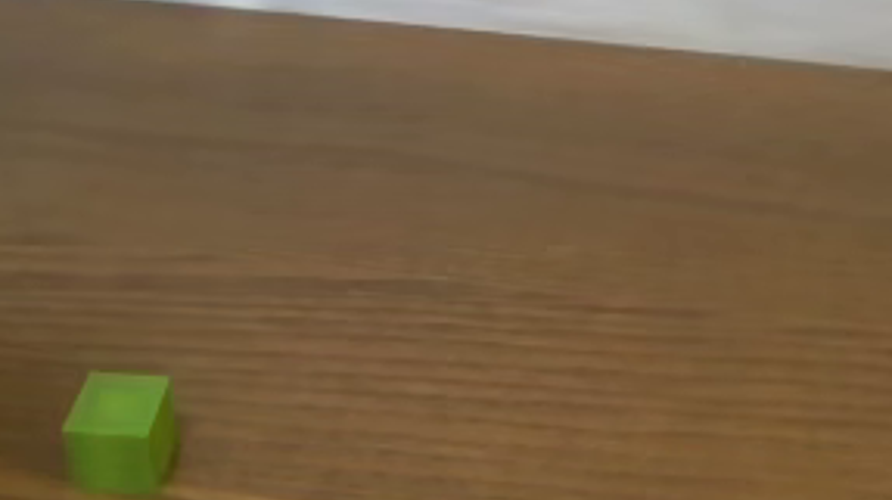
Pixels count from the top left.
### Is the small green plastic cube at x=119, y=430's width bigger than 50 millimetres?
No.

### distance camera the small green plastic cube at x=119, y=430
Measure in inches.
12.1 inches.

